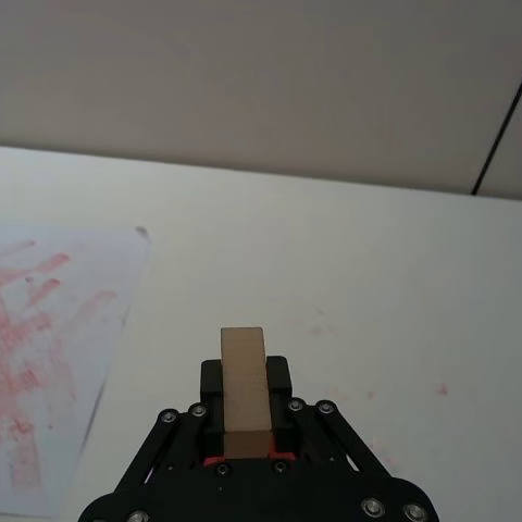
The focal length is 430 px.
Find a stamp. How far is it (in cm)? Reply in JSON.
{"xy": [244, 370], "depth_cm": 15.9}
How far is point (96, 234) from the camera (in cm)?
34.3
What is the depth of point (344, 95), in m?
0.38
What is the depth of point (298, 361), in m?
0.27
